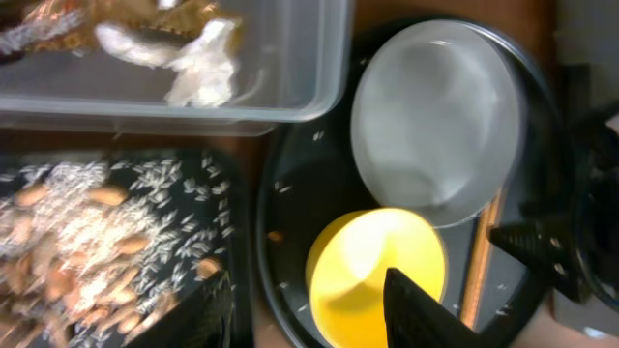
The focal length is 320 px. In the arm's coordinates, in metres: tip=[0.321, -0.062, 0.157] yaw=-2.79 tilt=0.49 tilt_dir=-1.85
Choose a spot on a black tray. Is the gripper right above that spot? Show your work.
Black tray: pixel (312, 188)
Where the gripper would land: (248, 204)
Error right in the picture ≈ 0.055 m
Error up in the picture ≈ 0.011 m
Picture right, in the arm's axes = (cos(yaw), sin(yaw)) = (cos(-2.79), sin(-2.79)) = (-0.939, -0.344)
Picture up, in the arm's axes = (-sin(yaw), cos(yaw)) = (0.344, -0.939)
Move = error right × picture right + error up × picture up = 0.055 × (-0.939, -0.344) + 0.011 × (0.344, -0.939) = (-0.048, -0.029) m
Goal = tip + move = (0.321, -0.062) + (-0.048, -0.029) = (0.273, -0.091) m
Length of the move = √((-0.048)² + (-0.029)²) = 0.056 m
Lined up (within 0.02 m)? 0.056 ≥ 0.02, so no
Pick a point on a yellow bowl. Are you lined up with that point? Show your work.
Yellow bowl: pixel (377, 240)
Where the gripper would land: (248, 204)
Error right in the picture ≈ 0.119 m
Error up in the picture ≈ -0.039 m
Picture right, in the arm's axes = (cos(yaw), sin(yaw)) = (cos(-2.79), sin(-2.79)) = (-0.939, -0.344)
Picture up, in the arm's axes = (-sin(yaw), cos(yaw)) = (0.344, -0.939)
Move = error right × picture right + error up × picture up = 0.119 × (-0.939, -0.344) + (-0.039) × (0.344, -0.939) = (-0.125, -0.004) m
Goal = tip + move = (0.321, -0.062) + (-0.125, -0.004) = (0.196, -0.066) m
Length of the move = √((-0.125)² + (-0.004)²) = 0.125 m
Lined up (within 0.02 m)? 0.125 ≥ 0.02, so no
